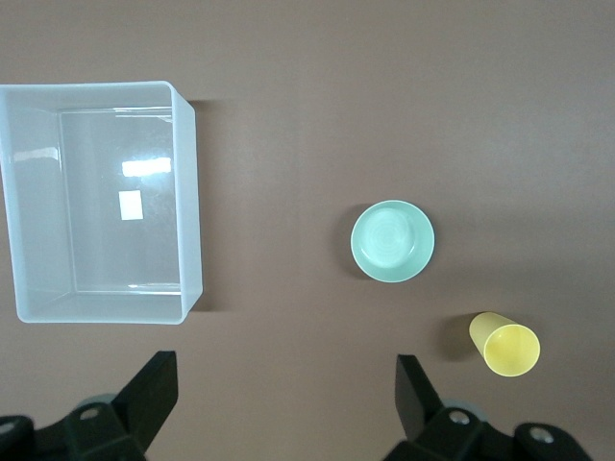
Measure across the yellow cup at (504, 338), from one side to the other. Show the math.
Actual size ≈ 7.7 cm
Edges: (491, 369), (513, 320)
Size in pixels = √((513 - 491)² + (369 - 320)²) = 54 px
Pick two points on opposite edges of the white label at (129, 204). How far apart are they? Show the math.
Actual size ≈ 4.4 cm
Edges: (129, 191), (131, 219)
Size in pixels = √((131 - 129)² + (219 - 191)²) = 28 px
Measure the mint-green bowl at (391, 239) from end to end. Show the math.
Actual size ≈ 12.2 cm
Edges: (351, 241), (433, 241)
Size in pixels = 433 - 351 = 82 px
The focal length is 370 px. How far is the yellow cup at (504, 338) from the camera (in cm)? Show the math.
Distance from the camera = focal length × actual size / size in pixels = 370 × 7.7 / 54 = 52.8 cm
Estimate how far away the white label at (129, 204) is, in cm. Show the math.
Distance from the camera = focal length × actual size / size in pixels = 370 × 4.4 / 28 = 58.1 cm
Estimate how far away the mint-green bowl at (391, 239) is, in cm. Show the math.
Distance from the camera = focal length × actual size / size in pixels = 370 × 12.2 / 82 = 55.0 cm
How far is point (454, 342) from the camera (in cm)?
59.7
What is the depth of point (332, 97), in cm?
55.8
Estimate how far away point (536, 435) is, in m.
0.10
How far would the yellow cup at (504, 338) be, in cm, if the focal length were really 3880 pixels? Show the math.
Distance from the camera = focal length × actual size / size in pixels = 3880 × 7.7 / 54 = 553.3 cm
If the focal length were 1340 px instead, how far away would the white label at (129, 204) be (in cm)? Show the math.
Distance from the camera = focal length × actual size / size in pixels = 1340 × 4.4 / 28 = 210.6 cm
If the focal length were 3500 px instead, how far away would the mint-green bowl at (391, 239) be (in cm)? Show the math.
Distance from the camera = focal length × actual size / size in pixels = 3500 × 12.2 / 82 = 520.7 cm
